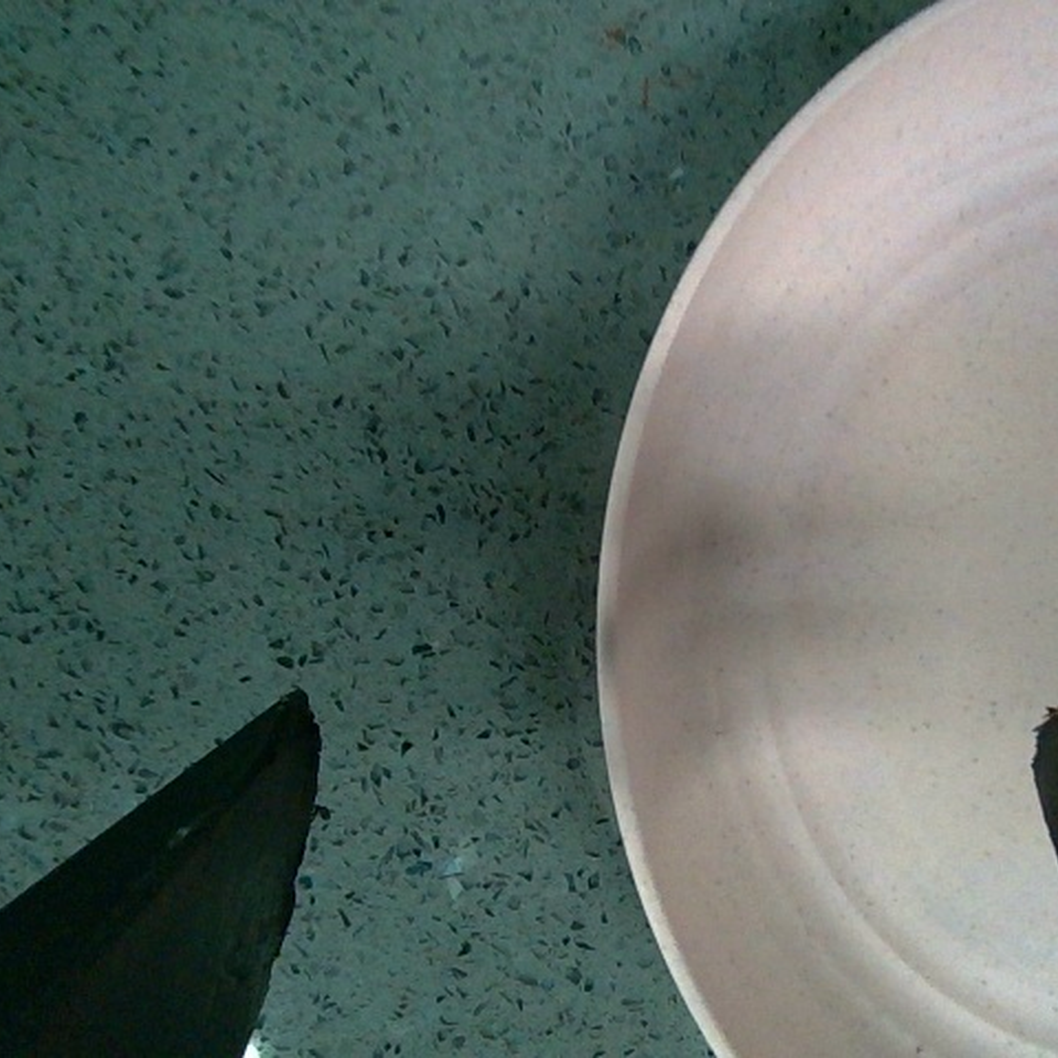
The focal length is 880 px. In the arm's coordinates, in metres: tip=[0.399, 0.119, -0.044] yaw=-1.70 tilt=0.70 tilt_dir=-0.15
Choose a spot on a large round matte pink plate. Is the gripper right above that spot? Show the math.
Large round matte pink plate: at (964, 450)
Spot straight below the gripper: (651, 722)
Error right in the picture ≈ 0.056 m
Error up in the picture ≈ 0.048 m
Picture right, in the arm's axes = (cos(yaw), sin(yaw)) = (cos(-1.70), sin(-1.70)) = (-0.129, -0.992)
Picture up, in the arm's axes = (-sin(yaw), cos(yaw)) = (0.992, -0.129)
Move = error right · picture right + error up · picture up = 0.056 · (-0.129, -0.992) + 0.048 · (0.992, -0.129) = (0.040, -0.062) m
Target = tip + move = (0.399, 0.119) + (0.040, -0.062) = (0.439, 0.057) m
Length of the move = √(0.040² + (-0.062)²) = 0.074 m
Lined up (within 0.02 m)? 0.074 ≥ 0.02, so no
